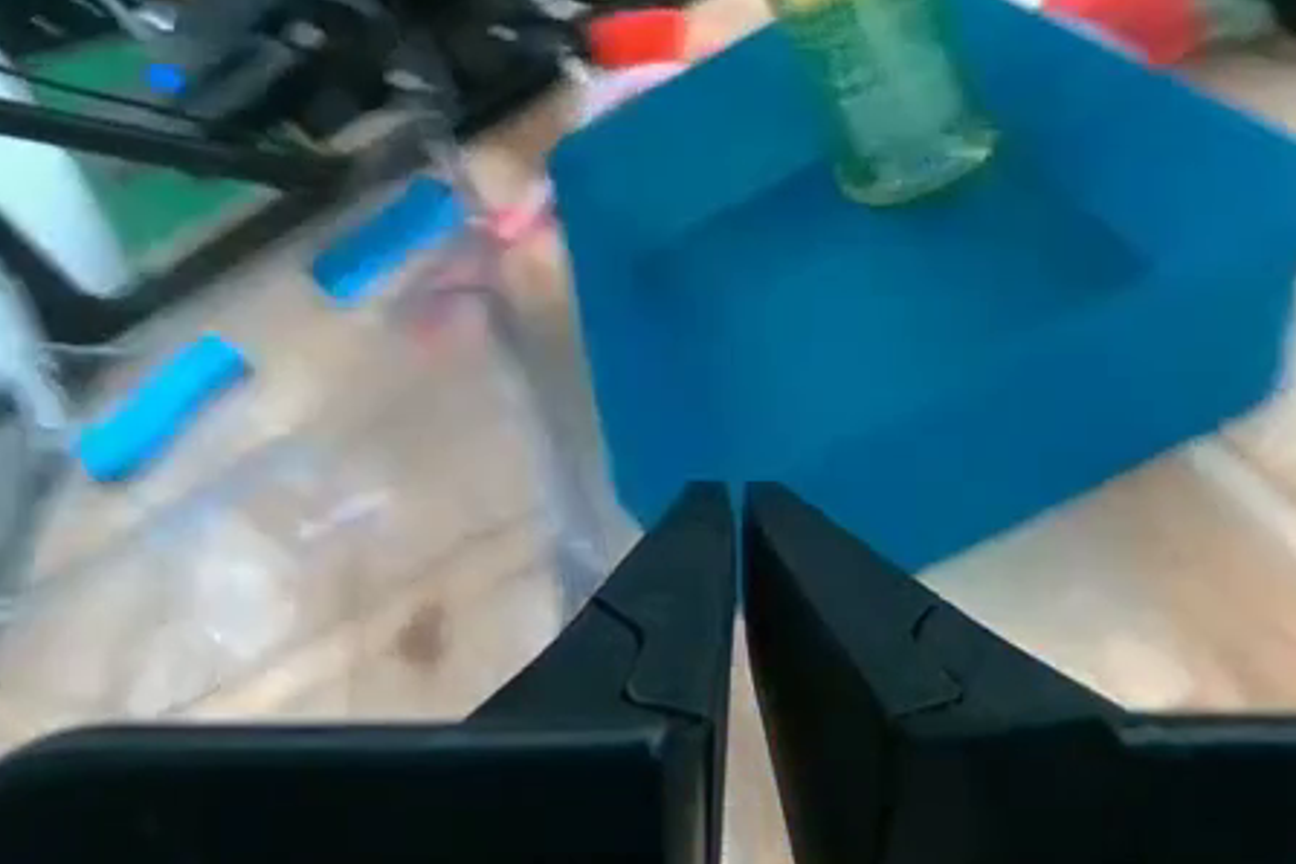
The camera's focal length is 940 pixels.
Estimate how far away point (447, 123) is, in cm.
69.6
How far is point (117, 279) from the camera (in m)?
0.768
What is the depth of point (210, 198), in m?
0.940
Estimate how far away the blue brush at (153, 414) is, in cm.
52.7
